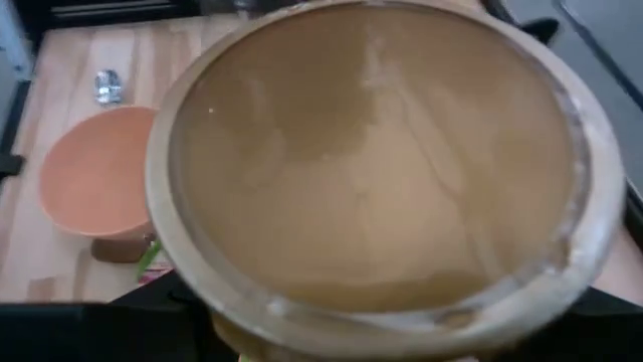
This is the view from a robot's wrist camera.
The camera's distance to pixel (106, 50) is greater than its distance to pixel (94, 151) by fourteen centimetres.
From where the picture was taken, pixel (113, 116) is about thirty-six centimetres away.
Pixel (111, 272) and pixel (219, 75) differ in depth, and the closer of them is pixel (219, 75).
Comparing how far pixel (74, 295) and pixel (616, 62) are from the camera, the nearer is pixel (74, 295).
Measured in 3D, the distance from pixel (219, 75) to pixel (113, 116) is thirty-four centimetres.
